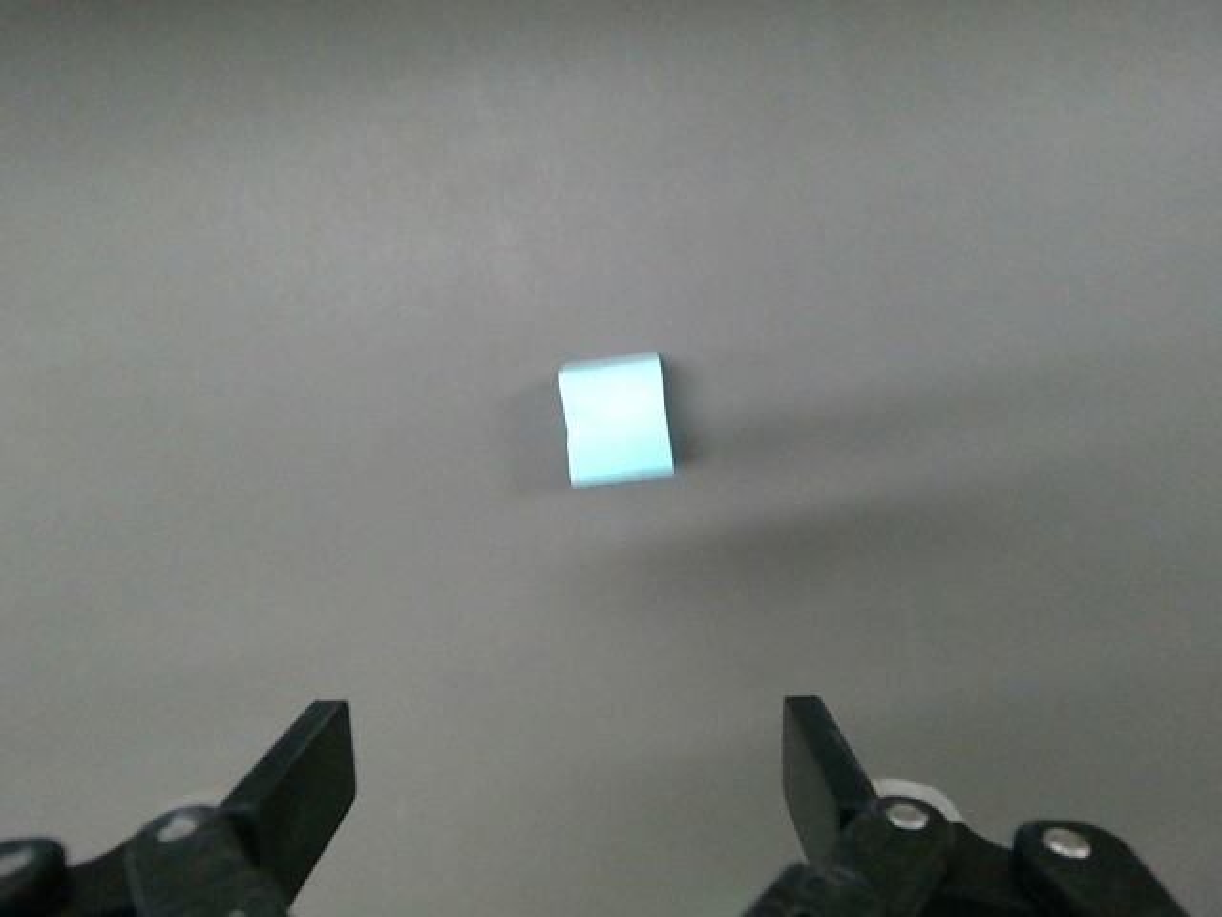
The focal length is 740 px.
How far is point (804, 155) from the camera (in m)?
0.431
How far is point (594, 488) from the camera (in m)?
0.475
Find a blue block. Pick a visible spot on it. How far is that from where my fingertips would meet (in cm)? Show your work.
Where the fingertips would meet: at (570, 746), depth ≈ 16.4 cm
Blue block: at (613, 396), depth ≈ 40.4 cm
Forward = object depth − fingertip depth = 40.4 − 16.4 = 24.0 cm
Right of the fingertips ≈ 0.9 cm
Down from the fingertips ≈ -10.1 cm
Distance = √(forward² + right² + down²) = √(24.0² + 0.9² + (-10.1)²) = 26.1 cm
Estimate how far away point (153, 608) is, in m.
0.496
